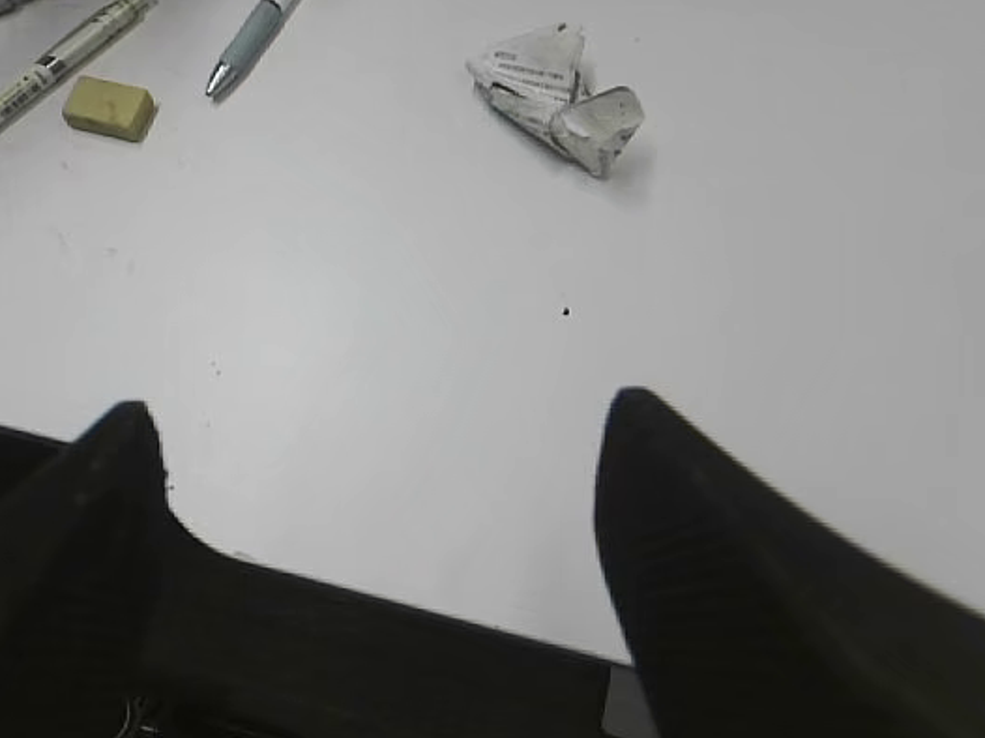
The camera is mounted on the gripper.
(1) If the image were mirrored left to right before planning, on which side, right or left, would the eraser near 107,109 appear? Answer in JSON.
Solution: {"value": "right"}
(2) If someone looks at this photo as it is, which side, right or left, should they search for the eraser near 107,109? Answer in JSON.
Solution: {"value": "left"}
